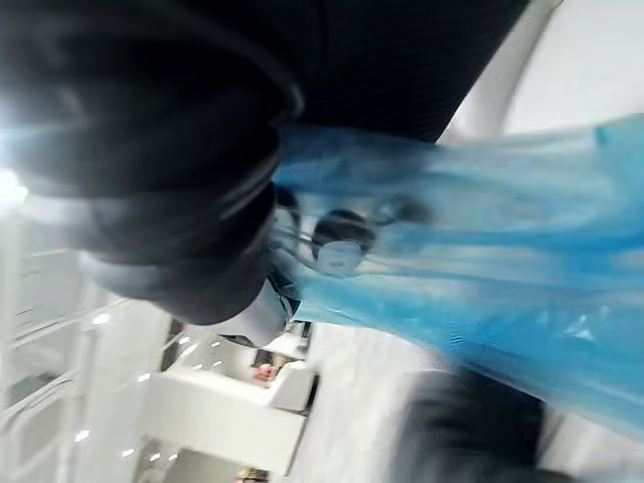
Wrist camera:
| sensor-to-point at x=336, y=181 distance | 0.077 meters |
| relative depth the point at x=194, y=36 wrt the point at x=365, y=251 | -0.062 meters |
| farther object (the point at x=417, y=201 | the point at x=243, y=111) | the point at x=417, y=201 |
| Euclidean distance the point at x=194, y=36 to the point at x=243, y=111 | 0.011 meters |
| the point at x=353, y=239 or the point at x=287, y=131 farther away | the point at x=353, y=239 |
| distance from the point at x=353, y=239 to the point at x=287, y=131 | 0.036 meters |
